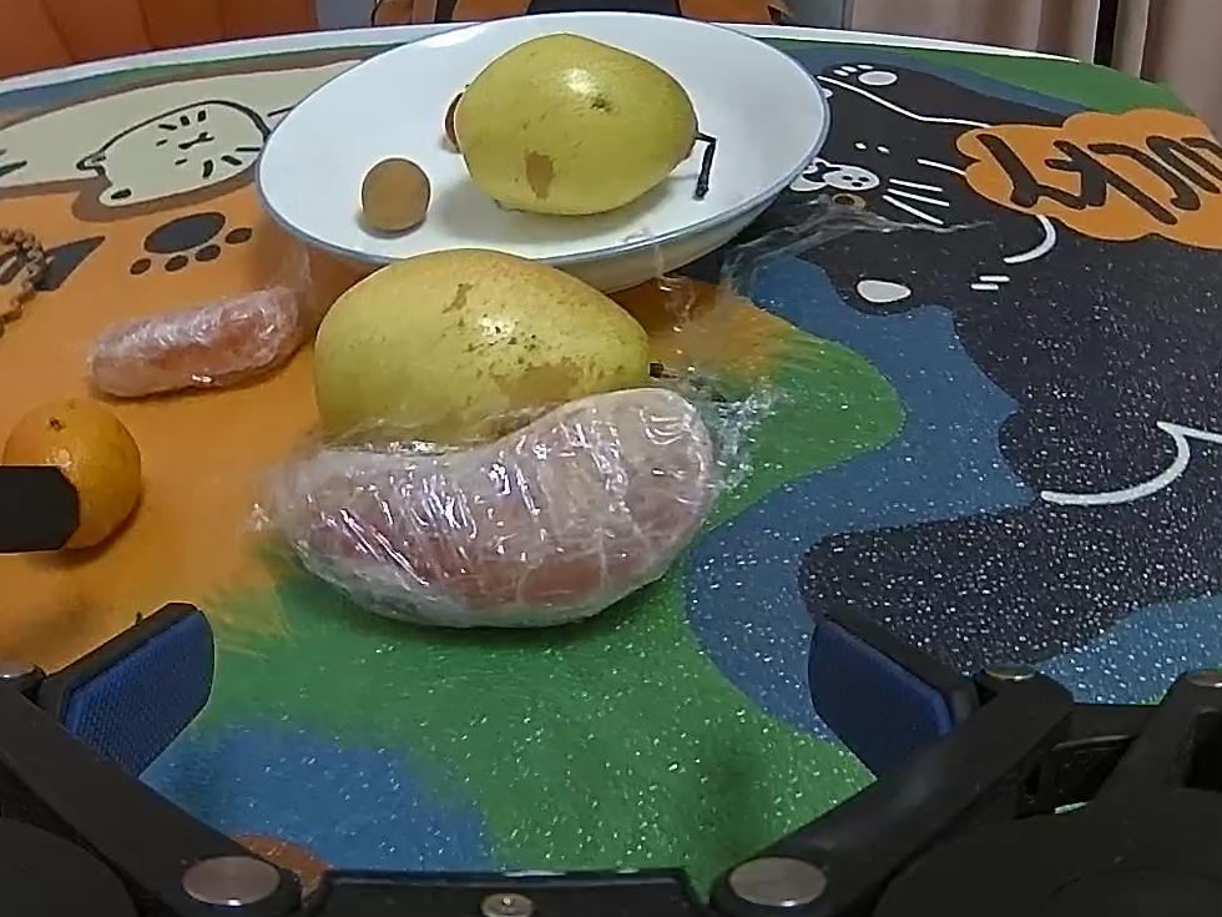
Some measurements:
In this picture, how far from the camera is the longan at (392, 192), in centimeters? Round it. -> 33 centimeters.
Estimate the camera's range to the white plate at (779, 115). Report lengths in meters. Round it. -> 0.32 meters.
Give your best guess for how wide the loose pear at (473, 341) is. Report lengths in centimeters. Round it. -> 5 centimeters.
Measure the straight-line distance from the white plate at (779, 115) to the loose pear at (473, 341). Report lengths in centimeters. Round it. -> 18 centimeters.
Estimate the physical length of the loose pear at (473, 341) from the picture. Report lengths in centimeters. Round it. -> 8 centimeters.
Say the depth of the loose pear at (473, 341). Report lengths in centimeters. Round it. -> 21 centimeters.
